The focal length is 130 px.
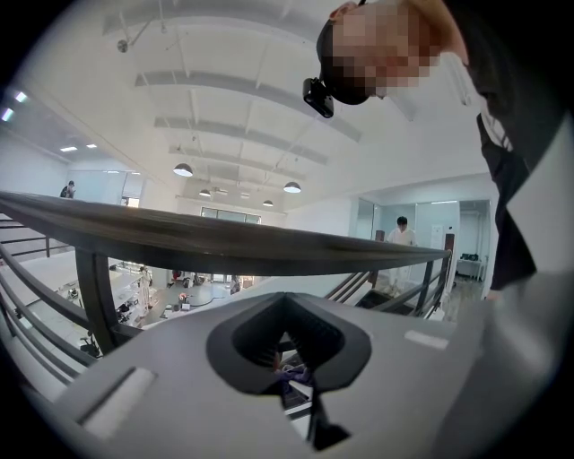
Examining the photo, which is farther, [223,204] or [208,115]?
[223,204]

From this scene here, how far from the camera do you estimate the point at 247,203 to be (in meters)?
5.37

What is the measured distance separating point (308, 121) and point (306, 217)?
2.75m

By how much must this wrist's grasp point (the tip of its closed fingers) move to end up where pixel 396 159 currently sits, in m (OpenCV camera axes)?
(1.709, -1.110, 1.474)

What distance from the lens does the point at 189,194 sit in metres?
4.64

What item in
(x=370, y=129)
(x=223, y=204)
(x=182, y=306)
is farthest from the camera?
(x=223, y=204)

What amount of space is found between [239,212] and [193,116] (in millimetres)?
3915

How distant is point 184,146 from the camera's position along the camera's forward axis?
111.61 inches

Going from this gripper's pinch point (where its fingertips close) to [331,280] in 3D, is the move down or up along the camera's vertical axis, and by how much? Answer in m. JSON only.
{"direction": "down", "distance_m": 0.633}

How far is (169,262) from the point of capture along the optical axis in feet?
0.38

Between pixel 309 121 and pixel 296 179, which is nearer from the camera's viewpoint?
pixel 309 121

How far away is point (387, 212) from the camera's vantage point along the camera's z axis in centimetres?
309.1

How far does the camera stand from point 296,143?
281.1 cm

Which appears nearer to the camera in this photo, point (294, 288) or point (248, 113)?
point (294, 288)

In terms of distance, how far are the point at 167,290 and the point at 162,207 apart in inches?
118.65

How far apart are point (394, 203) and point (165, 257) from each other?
3676 mm

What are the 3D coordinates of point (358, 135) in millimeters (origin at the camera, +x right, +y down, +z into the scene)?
(1473, -1843, 2195)

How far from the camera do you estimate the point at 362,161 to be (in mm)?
2213

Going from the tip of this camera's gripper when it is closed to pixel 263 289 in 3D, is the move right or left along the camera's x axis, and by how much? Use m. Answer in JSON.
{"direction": "left", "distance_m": 0.225}

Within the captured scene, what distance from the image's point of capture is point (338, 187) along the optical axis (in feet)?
9.24

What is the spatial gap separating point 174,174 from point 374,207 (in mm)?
6198

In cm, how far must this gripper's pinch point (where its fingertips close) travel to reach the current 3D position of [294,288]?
149.2

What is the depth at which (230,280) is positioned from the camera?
5.55 metres

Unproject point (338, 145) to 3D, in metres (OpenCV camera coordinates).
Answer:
(1.206, -1.837, 2.623)

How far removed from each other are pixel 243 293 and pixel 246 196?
4285mm

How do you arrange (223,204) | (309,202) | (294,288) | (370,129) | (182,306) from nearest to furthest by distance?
(294,288) < (370,129) < (182,306) < (309,202) < (223,204)

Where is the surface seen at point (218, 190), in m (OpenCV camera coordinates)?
(-2.380, -1.369, 4.540)
